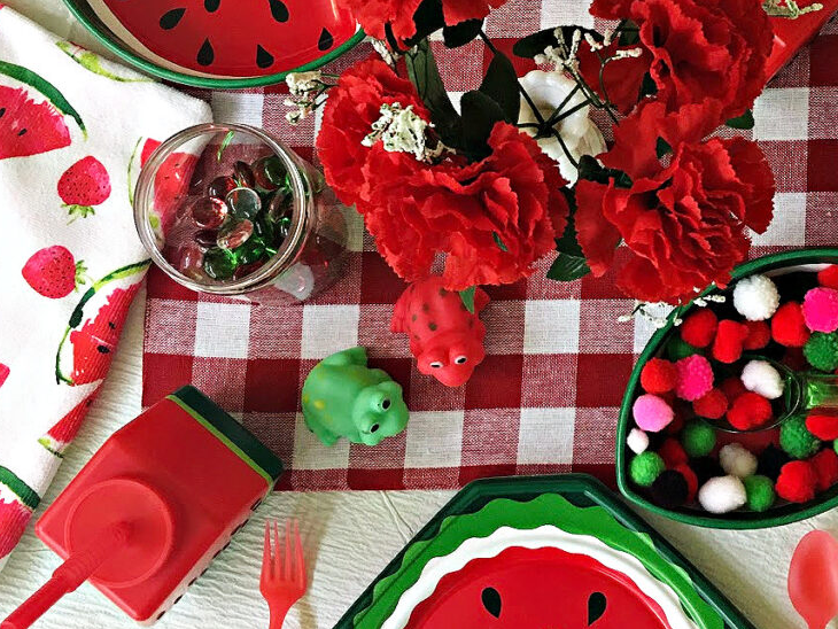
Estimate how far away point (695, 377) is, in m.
0.78
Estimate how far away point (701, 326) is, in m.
0.78
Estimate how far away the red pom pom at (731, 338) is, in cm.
77.3
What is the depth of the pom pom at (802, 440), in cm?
77.4
